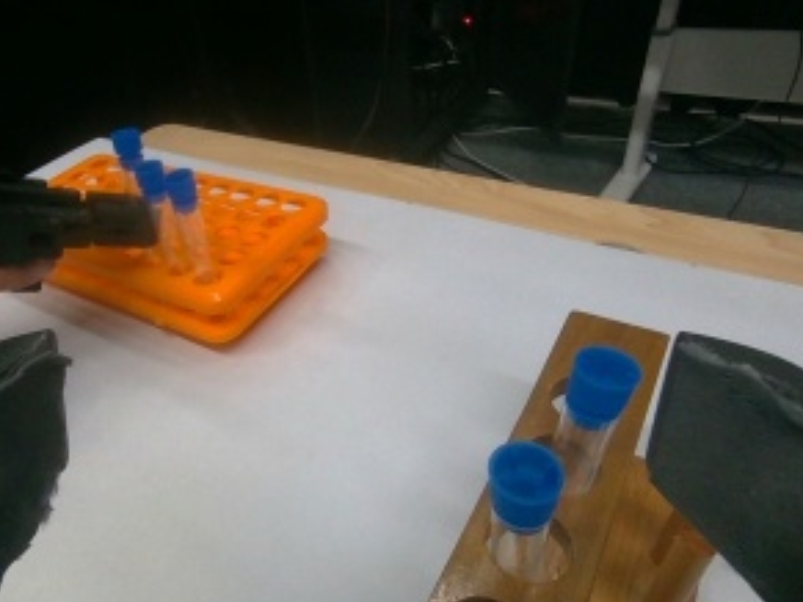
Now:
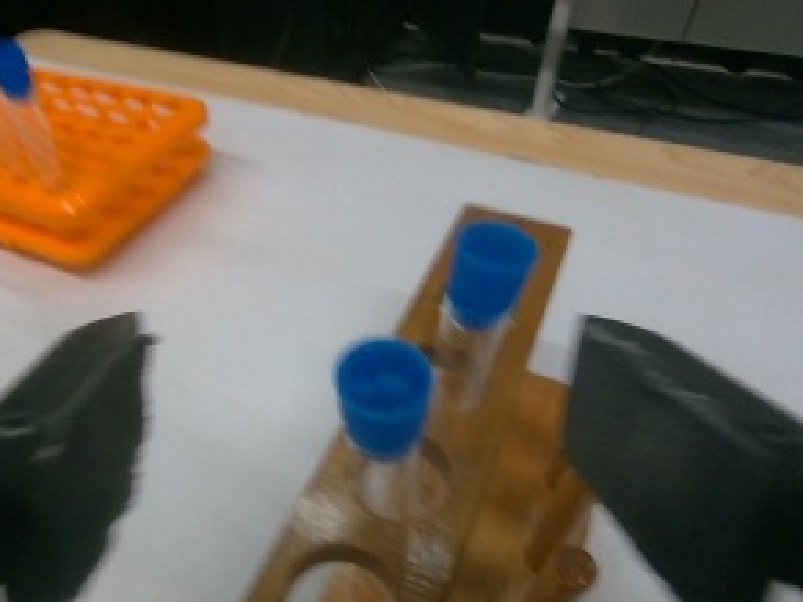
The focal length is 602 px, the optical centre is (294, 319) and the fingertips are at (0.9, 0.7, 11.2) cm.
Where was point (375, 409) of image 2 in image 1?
[520, 495]
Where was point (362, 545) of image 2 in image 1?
[499, 598]
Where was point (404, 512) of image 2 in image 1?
[533, 575]
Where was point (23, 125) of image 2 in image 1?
[187, 230]
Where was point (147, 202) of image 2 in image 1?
[277, 288]
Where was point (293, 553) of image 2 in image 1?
out of view
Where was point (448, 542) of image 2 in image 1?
out of view
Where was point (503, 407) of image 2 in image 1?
[614, 492]
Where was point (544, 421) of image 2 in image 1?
[647, 501]
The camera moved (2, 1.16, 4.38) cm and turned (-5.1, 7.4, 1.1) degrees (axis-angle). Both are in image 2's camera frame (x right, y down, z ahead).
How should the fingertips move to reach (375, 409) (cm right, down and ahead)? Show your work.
Same point in image 1: (520, 495)
Lens distortion: small
Corrected for the turn = (520, 495) rotated by (5.1, -7.4, -1.1) degrees = (434, 429)
Parallax in x = 434 - 375 = 59 px
Pixels from centre = 434 - 294 = 140 px
Depth = (focal length * move right - pixels from centre * move ahead) / parallax = (602 * 2 - 140 * 4.38) / 59 = (1204 - 613.2) / 59 = 590.8 / 59 = 10.0 cm
Right of the camera = (x - centre x) * depth / focal length = (375 - 294) * 10.0 / 602 = 1.3 cm
Down from the camera = (y - centre y) * depth / focal length = (409 - 319) * 10.0 / 602 = 1.5 cm
Offset = (right, down, depth) - fingertips = (1.3, 1.5, 10.0) - (0.9, 0.7, 11.2) = (0.4, 0.8, -1.2) cm
Between the fingers? yes
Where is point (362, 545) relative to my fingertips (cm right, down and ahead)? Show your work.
Same point in image 1: (499, 598)
Lens distortion: small
Corrected for the turn = (499, 598) rotated by (5.1, -7.4, -1.1) degrees = (414, 524)
Parallax in x = 414 - 362 = 52 px
Pixels from centre = 414 - 294 = 120 px
Depth = (focal length * move right - pixels from centre * move ahead) / parallax = (602 * 2 - 120 * 4.38) / 52 = (1204 - 525.6) / 52 = 678.4 / 52 = 13.0 cm
Right of the camera = (x - centre x) * depth / focal length = (362 - 294) * 13.0 / 602 = 1.5 cm
Down from the camera = (y - centre y) * depth / focal length = (545 - 319) * 13.0 / 602 = 4.9 cm
Offset = (right, down, depth) - fingertips = (1.5, 4.9, 13.0) - (0.9, 0.7, 11.2) = (0.6, 4.2, 1.8) cm
Between the fingers? no
